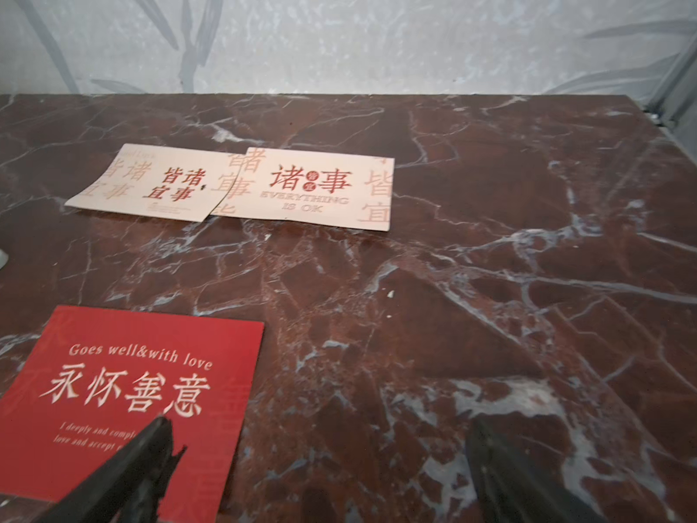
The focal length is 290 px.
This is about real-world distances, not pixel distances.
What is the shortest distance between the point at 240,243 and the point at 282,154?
0.348 feet

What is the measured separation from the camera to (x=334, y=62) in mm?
387

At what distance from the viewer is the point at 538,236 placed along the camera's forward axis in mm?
229

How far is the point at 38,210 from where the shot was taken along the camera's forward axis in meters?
0.244

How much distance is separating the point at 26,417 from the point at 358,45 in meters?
0.446

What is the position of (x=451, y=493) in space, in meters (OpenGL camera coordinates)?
(0.044, -0.095, -0.134)

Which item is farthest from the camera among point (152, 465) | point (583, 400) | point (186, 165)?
point (186, 165)

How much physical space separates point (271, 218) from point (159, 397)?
0.136m

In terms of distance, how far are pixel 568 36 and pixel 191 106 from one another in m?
0.451

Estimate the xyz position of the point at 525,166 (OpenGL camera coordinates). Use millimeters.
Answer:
(155, 79, -282)

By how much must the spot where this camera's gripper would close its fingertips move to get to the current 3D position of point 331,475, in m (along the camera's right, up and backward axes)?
(0.002, -0.041, -0.041)

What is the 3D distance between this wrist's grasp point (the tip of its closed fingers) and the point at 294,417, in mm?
63

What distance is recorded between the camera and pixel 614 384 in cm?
16.7

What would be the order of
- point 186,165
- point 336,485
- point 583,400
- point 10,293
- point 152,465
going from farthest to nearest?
point 186,165
point 10,293
point 583,400
point 336,485
point 152,465

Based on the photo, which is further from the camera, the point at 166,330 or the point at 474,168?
the point at 474,168

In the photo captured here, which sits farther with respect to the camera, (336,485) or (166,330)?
(166,330)

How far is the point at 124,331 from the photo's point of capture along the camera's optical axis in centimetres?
17.3

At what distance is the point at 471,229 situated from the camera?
23.3cm

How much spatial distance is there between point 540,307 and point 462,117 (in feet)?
0.734

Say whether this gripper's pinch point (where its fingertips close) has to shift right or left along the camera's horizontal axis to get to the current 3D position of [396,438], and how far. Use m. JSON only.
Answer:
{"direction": "right", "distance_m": 0.033}

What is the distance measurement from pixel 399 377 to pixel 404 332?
26 mm

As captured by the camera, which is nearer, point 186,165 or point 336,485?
point 336,485

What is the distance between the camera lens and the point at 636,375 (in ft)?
0.558

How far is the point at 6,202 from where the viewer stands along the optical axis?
25.0cm

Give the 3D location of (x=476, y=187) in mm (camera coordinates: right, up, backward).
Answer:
(107, 58, -264)

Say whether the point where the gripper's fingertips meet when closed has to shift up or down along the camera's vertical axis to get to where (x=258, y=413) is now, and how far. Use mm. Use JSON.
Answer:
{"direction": "down", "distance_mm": 23}

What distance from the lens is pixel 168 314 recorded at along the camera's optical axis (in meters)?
0.184
